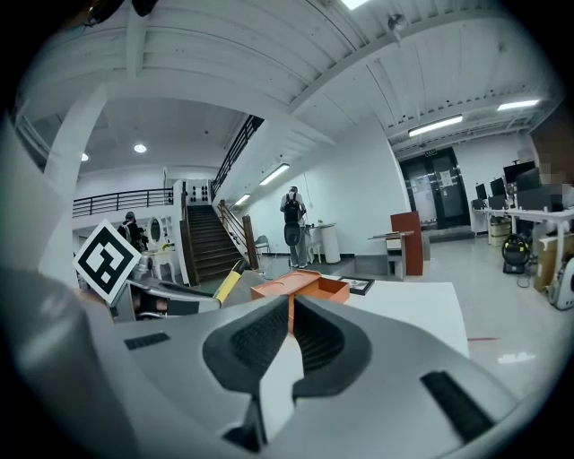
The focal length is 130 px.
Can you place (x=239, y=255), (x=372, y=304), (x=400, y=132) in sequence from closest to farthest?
(x=372, y=304) < (x=400, y=132) < (x=239, y=255)

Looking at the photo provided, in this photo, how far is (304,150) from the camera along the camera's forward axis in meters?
3.069

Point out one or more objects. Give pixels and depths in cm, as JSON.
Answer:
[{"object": "knife", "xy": [228, 281], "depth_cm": 20.5}, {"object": "box", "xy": [301, 287], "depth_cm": 44.9}]

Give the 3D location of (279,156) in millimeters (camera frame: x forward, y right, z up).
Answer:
(3180, -246, 1848)

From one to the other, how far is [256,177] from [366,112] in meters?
3.426

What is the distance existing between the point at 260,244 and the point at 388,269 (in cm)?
411.0

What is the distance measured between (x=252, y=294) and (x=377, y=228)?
2.510 m

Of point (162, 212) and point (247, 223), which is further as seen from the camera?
point (162, 212)

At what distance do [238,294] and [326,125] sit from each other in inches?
120.76

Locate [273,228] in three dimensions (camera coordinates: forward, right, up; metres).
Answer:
(4.618, -0.549, 0.041)

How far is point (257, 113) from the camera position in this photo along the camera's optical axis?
153.8 centimetres

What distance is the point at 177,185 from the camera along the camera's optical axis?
262.5cm

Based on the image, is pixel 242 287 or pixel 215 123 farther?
pixel 215 123

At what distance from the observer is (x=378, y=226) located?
222.4 centimetres

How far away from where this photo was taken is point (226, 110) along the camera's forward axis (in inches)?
154.65

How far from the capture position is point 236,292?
879mm

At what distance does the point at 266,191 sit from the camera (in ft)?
15.255

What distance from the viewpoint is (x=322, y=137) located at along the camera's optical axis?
2.337m
